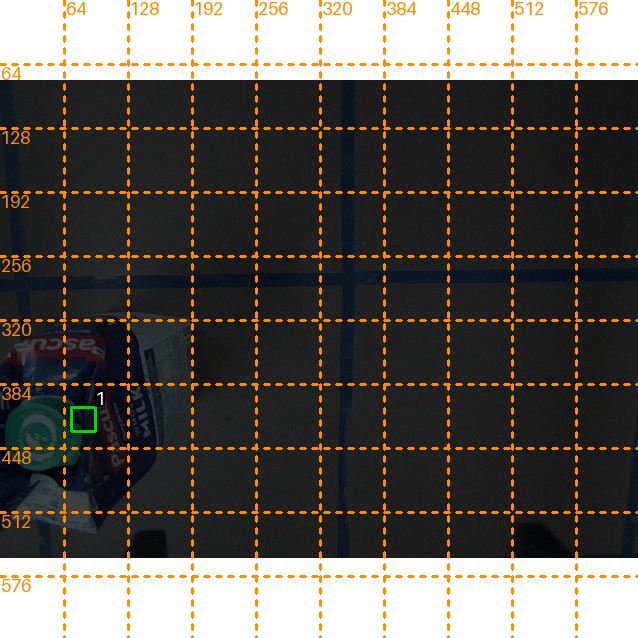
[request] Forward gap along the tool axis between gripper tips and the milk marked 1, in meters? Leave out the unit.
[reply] 0.097
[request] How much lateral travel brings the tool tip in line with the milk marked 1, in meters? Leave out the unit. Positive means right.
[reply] -0.107
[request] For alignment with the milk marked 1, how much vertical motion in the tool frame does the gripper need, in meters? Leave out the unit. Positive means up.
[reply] 0.009
